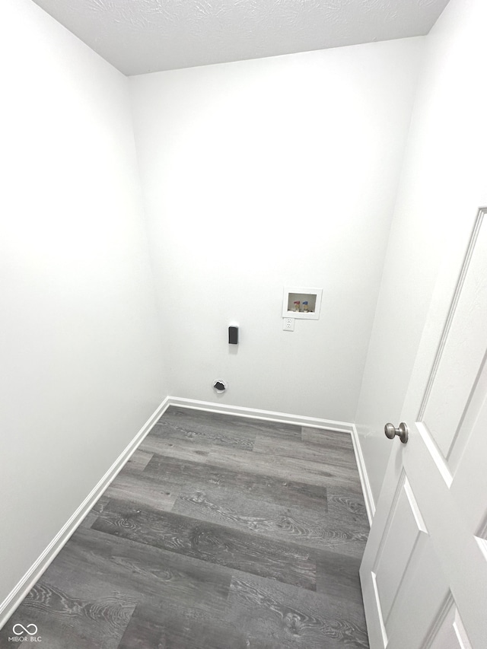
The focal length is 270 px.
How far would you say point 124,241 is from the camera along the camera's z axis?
1.63 m

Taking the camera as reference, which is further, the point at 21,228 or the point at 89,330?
the point at 89,330

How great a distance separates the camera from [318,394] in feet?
6.62

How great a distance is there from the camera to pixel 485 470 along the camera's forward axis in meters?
0.49

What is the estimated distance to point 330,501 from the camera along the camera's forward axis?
157 cm

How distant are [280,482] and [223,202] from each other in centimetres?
176

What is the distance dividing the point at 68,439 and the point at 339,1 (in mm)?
2201

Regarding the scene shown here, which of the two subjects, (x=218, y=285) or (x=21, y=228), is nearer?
(x=21, y=228)

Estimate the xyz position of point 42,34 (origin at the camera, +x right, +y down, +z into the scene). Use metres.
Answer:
(-0.78, -1.13, 1.05)

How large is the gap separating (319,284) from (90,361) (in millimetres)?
1407

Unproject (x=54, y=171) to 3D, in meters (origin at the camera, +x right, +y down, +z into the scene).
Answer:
(-0.82, -0.66, 1.16)

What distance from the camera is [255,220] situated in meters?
1.62

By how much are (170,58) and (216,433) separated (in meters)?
2.28

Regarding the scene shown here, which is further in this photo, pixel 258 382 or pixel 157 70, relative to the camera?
pixel 258 382

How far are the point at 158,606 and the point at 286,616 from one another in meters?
0.55

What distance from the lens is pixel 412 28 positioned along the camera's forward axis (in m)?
1.11

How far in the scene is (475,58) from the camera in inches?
31.2

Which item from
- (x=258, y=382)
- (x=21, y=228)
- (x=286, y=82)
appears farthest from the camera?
(x=258, y=382)

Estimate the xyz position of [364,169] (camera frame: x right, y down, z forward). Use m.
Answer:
(0.63, -0.81, 1.40)

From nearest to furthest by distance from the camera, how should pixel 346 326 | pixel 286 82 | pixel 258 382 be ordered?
1. pixel 286 82
2. pixel 346 326
3. pixel 258 382

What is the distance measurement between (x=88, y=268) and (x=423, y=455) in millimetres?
1580

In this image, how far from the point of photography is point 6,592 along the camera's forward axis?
1.11 meters

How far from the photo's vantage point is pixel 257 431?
208 centimetres
